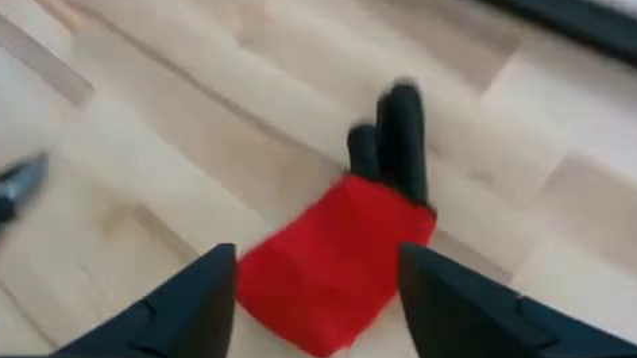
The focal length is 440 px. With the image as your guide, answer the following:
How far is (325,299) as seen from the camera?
206mm

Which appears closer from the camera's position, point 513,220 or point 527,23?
point 513,220

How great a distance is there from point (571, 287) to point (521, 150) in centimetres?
7.7

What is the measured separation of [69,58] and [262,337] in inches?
10.93

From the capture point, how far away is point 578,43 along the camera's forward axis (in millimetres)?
260

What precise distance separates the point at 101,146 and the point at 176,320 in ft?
0.985

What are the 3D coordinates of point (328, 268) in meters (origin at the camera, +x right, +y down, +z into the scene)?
(0.004, 0.042, 0.209)

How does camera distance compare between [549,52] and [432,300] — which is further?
[549,52]

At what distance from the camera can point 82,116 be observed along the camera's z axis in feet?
1.098

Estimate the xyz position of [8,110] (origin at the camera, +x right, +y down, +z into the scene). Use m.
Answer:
(-0.265, -0.059, 0.355)

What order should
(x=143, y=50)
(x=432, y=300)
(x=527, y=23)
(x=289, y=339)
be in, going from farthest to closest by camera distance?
(x=143, y=50), (x=527, y=23), (x=289, y=339), (x=432, y=300)

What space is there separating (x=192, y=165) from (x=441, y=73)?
17.4 cm

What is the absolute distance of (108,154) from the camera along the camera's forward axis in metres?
0.320

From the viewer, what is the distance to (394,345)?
245 millimetres

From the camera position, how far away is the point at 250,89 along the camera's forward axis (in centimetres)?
30.5

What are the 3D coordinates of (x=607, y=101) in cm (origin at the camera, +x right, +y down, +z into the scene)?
(15.7, -4.2, 25.1)

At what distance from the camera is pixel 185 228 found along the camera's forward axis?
29.1 centimetres

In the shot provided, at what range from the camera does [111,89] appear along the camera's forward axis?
0.334 metres

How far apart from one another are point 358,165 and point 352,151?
0.010m

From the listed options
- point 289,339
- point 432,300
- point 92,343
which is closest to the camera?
point 92,343

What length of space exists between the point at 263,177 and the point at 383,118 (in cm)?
9.2

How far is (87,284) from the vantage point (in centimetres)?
29.8

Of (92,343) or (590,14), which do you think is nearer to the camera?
(92,343)
